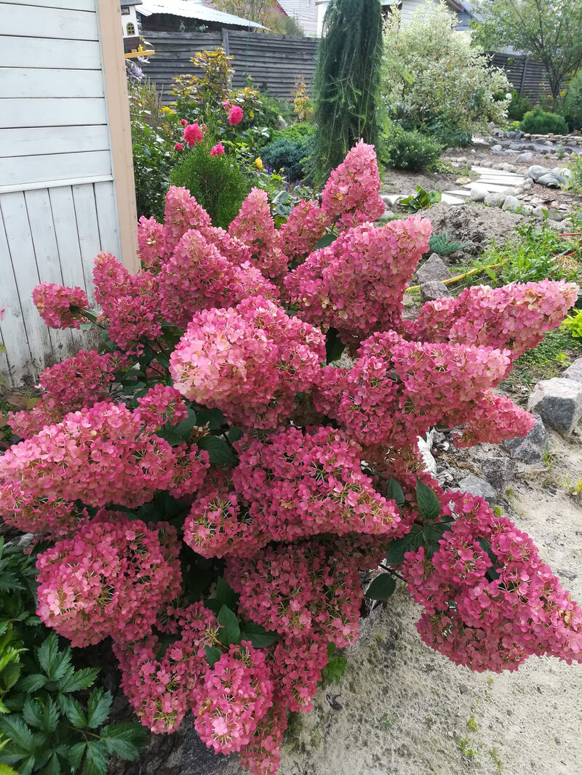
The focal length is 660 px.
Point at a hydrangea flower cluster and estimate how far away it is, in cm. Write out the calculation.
Location: (247, 361)
Edges: (170, 364), (324, 358)
Size in the image = √((324 − 170)² + (364 − 358)²) = 154 px
Physical size ≈ 21.4 cm
Distance from the camera = focal length × physical size ÷ size in the image = 660 × 21.4 ÷ 154 = 91.7 cm
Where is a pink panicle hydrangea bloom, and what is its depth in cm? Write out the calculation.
Location: (311, 486)
Edges: (239, 464), (399, 515)
Size in the image = √((399 − 239)² + (515 − 464)²) = 168 px
Physical size ≈ 24.3 cm
Distance from the camera = focal length × physical size ÷ size in the image = 660 × 24.3 ÷ 168 = 95.5 cm
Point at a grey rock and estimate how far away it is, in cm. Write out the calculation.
Location: (529, 443)
Edges: (512, 457), (545, 430)
Size in the image = √((545 − 512)² + (457 − 430)²) = 43 px
Physical size ≈ 11.3 cm
Distance from the camera = focal length × physical size ÷ size in the image = 660 × 11.3 ÷ 43 = 173.4 cm
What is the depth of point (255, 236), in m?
1.210
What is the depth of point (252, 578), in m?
1.047
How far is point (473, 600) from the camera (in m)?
0.946
